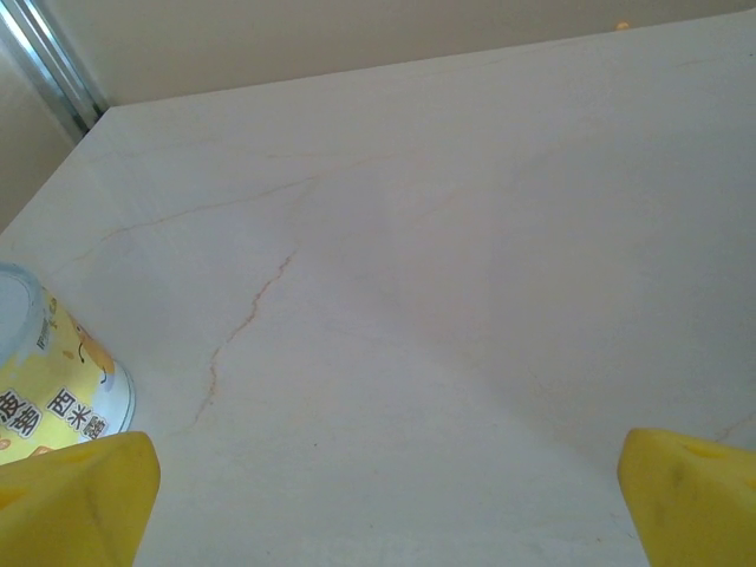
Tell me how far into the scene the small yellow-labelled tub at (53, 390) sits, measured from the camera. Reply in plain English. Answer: Looks like 15.5 centimeters.
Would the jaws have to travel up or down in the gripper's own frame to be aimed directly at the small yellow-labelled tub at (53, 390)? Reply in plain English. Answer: Go down.
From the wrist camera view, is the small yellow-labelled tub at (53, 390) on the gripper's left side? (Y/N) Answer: Y
